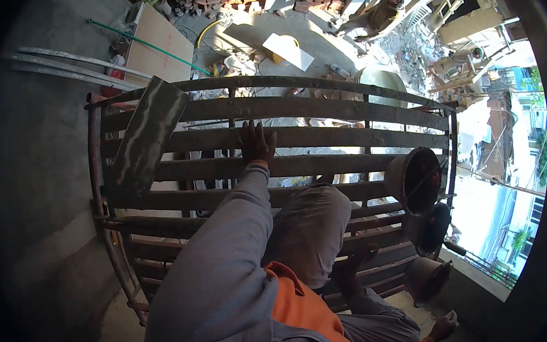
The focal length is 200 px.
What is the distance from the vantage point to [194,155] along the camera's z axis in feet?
6.167

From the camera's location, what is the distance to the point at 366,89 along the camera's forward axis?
63.0 centimetres

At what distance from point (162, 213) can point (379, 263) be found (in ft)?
6.449

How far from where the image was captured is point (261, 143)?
58.9 cm

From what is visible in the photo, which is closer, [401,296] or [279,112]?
[279,112]

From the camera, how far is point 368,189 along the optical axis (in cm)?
70.3

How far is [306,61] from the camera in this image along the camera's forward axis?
1.935 metres

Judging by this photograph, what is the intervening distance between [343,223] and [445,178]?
0.789m

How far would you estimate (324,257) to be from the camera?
410 millimetres

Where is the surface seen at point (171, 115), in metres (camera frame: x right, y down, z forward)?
(-0.325, -0.176, 0.548)

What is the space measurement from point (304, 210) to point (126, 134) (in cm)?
55.6

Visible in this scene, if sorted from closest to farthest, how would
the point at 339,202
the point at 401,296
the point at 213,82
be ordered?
the point at 339,202 < the point at 213,82 < the point at 401,296

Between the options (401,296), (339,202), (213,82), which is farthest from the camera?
(401,296)

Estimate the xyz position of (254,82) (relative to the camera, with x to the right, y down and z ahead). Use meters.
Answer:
(-0.063, -0.286, 0.590)

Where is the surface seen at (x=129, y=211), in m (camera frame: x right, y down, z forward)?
(-1.080, 0.309, 1.161)

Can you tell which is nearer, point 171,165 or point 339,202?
point 339,202

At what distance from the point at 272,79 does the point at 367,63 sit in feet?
8.492

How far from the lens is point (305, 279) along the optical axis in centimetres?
39.6

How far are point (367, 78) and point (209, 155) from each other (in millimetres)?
1962

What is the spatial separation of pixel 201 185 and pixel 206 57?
1621mm

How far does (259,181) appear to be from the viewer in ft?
1.517

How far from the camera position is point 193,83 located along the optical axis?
57.5 centimetres
